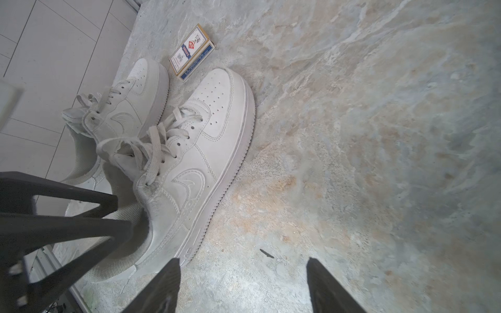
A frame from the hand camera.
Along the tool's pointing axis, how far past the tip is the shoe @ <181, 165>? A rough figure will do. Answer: 0.14 m.
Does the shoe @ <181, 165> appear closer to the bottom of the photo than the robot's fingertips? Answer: No.
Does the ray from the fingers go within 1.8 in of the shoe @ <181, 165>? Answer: No.
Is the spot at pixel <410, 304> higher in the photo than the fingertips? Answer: No.
